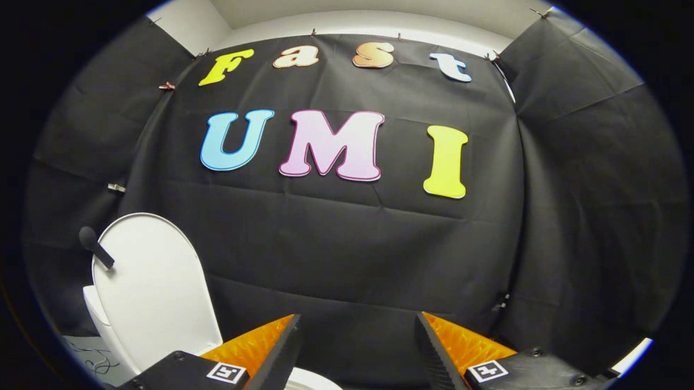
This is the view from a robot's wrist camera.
estimated depth of the black booth wall near (x=355, y=257) (m) ... 0.694
camera depth of the spot at pixel (x=421, y=200) (m) ... 0.718
3D dist the spot at pixel (x=362, y=239) to the black booth wall near (x=355, y=257) (m) ... 0.070
